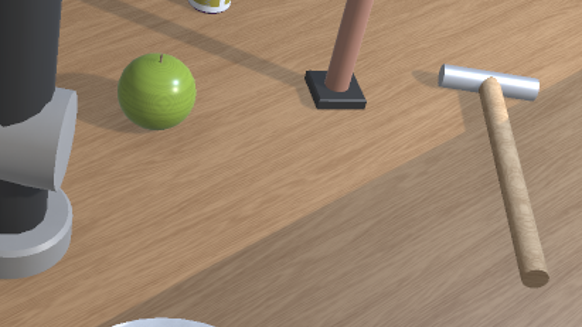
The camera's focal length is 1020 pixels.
**Estimate how far the hammer seen at (506,159) lies from point (65,156) in the physical scene.**
48.2 centimetres.

**How far into the scene is the hammer seen at (506,159), counting from the camera?**
110.0 centimetres.

**Report the point-to-point distance between point (128,113) and point (296,30).**
30.7 centimetres.

**How far is it from point (538,272) over to point (544,176)?**
17.9 centimetres.

